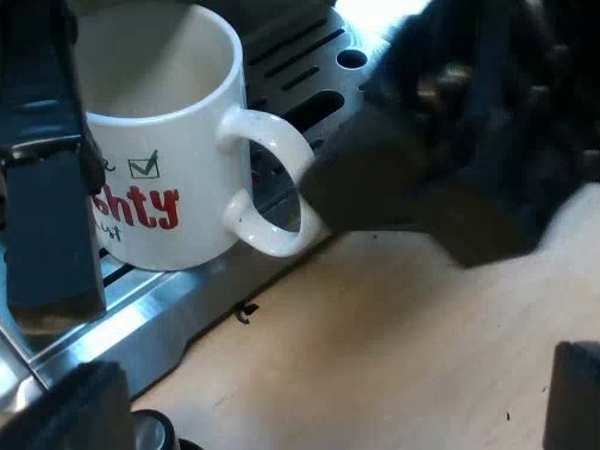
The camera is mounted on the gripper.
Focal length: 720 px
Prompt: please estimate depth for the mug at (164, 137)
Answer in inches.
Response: It's about 10.9 inches away.

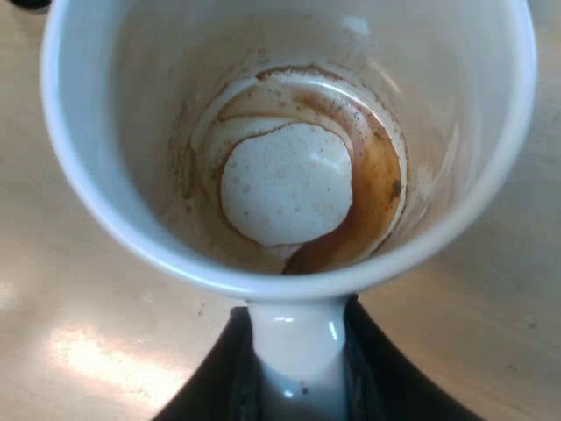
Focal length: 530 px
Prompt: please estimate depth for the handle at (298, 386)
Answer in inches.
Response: It's about 3.7 inches away.

